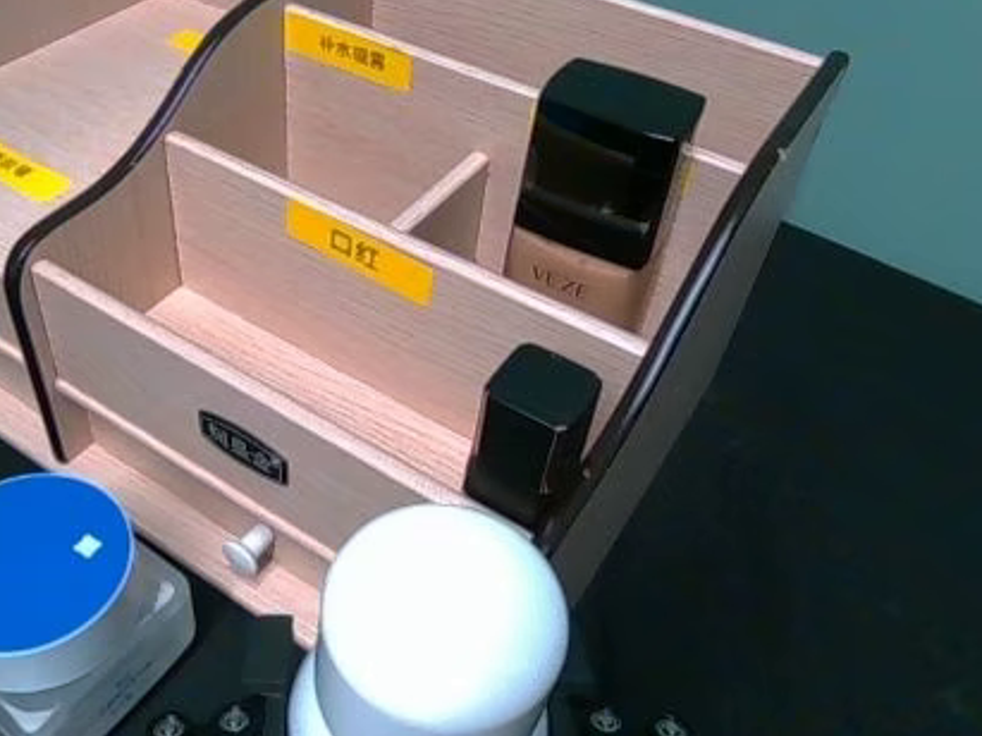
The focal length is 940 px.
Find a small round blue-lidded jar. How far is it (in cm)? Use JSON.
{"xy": [22, 574], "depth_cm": 23.3}
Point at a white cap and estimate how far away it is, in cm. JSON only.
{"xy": [440, 646], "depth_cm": 12.0}
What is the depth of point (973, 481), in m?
0.34
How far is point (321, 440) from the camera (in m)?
0.23
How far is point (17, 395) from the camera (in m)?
0.34
